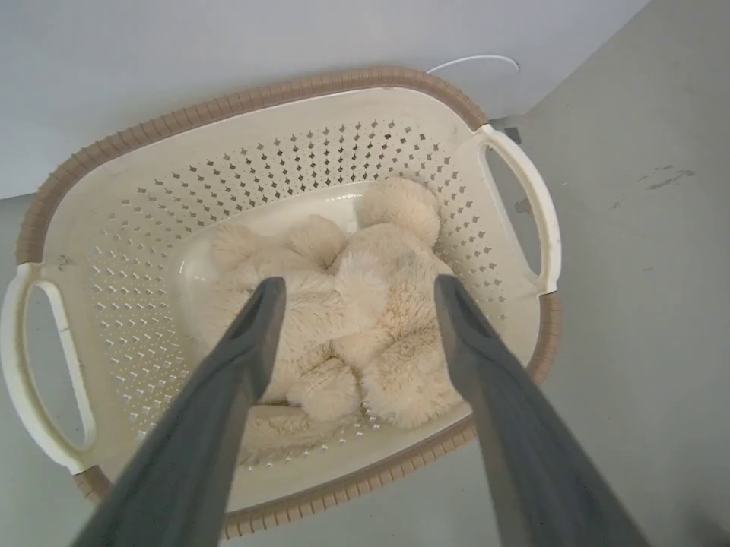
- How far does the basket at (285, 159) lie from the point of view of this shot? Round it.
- Somewhere near 12 inches.
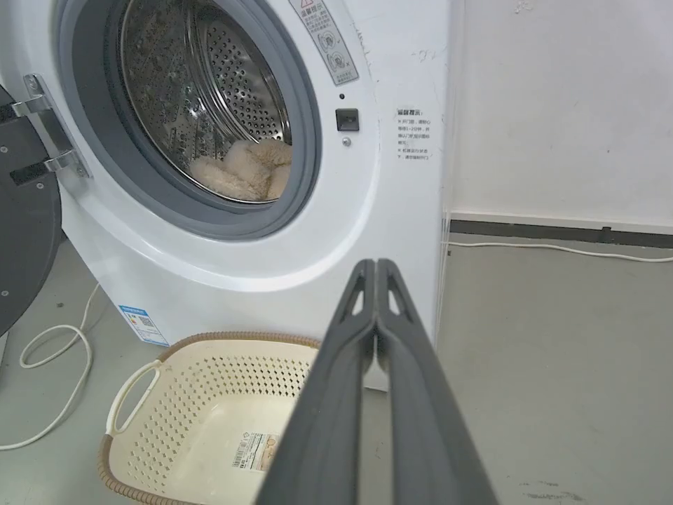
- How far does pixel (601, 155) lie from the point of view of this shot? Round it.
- Somewhere near 28 inches.
